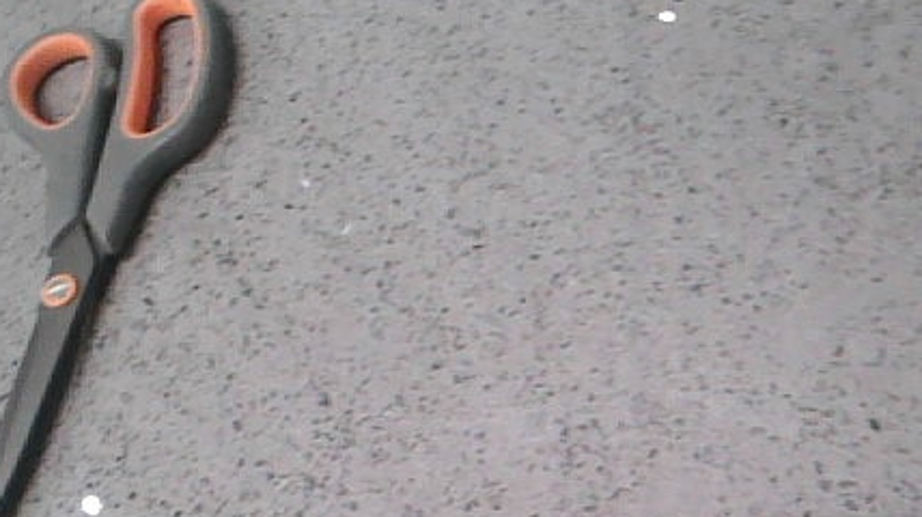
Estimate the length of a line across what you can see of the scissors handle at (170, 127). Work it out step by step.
Physical size ≈ 3.2 cm
Opposite edges: (115, 114), (212, 137)
Size in pixels = √((212 − 115)² + (137 − 114)²) = 100 px
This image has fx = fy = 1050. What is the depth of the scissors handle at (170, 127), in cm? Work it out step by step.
Depth = focal length × physical size ÷ size in pixels = 1050 × 3.2 ÷ 100 = 33.6 cm
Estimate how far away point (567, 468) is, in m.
0.259
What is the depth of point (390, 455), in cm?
27.1
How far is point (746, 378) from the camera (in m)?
0.260
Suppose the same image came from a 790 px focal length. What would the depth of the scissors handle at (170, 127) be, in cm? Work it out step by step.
Depth = focal length × physical size ÷ size in pixels = 790 × 3.2 ÷ 100 = 25.3 cm
